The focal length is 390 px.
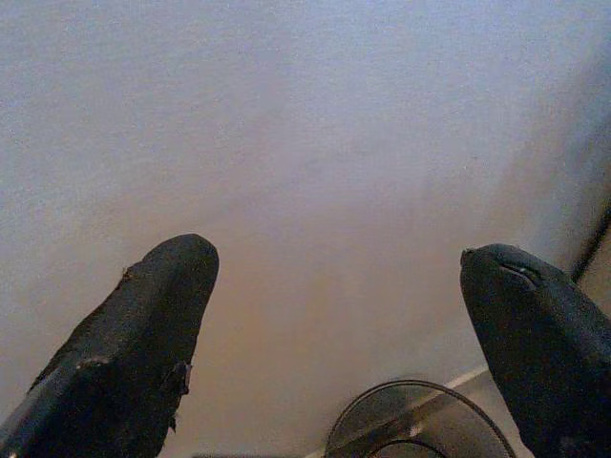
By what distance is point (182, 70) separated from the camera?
0.691ft

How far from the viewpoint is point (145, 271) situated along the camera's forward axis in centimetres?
7.8

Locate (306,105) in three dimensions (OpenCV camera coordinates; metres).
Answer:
(-0.001, -0.080, 0.252)

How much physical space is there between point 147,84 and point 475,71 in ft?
0.756

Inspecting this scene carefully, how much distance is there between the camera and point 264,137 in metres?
0.254

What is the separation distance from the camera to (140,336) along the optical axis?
0.063 metres

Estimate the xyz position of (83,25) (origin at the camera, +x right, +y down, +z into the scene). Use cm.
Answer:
(-10.6, -9.6, 18.3)

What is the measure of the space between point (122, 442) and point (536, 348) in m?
0.073

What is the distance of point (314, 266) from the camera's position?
14.22 inches

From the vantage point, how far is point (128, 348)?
0.198 ft

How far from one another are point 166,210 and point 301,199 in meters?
0.099

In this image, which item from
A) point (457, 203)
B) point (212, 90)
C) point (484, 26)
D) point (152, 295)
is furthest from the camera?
point (457, 203)

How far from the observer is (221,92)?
8.87 inches

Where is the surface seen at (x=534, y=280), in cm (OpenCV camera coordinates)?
(4.4, 1.0, 7.5)

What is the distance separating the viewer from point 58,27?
7.08 inches

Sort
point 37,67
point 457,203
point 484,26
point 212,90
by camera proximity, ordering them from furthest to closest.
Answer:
point 457,203
point 484,26
point 212,90
point 37,67

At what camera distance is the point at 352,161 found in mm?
299

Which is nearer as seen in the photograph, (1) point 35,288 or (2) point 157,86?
(2) point 157,86

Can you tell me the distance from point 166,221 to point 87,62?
10.7 cm

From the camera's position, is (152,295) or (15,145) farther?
(15,145)

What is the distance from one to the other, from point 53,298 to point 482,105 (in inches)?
13.88

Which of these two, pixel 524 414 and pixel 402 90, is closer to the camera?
pixel 524 414

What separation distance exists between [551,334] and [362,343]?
1.476 ft
